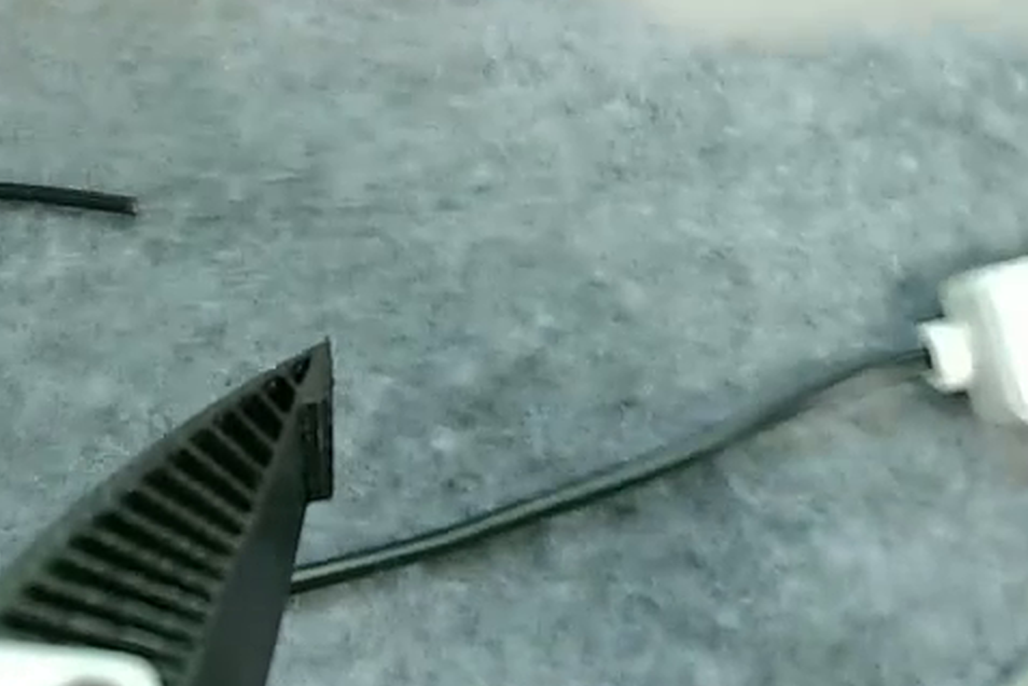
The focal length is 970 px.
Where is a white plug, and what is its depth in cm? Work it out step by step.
Pixel: (998, 344)
Opposite edges: (994, 266), (994, 419)
Size in the image = 419 - 266 = 153 px
True size ≈ 2.8 cm
Distance = focal length · true size / size in the image = 970 · 2.8 / 153 = 17.8 cm
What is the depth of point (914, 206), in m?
0.199
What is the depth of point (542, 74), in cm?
22.6
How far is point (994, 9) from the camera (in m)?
0.212
